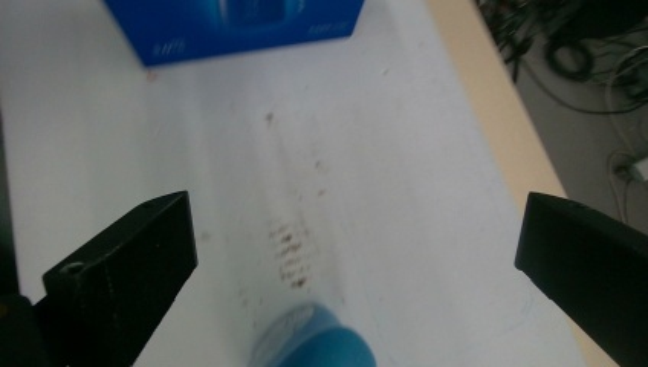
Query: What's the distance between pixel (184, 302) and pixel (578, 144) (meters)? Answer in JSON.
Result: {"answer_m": 1.489}
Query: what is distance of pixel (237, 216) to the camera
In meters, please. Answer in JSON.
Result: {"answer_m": 0.337}
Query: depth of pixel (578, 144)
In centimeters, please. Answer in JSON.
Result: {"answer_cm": 126.7}
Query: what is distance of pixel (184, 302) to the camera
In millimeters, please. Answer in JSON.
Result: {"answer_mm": 309}
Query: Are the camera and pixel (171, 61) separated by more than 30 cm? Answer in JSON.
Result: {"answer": true}
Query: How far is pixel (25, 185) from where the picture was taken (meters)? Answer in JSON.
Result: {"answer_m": 0.315}
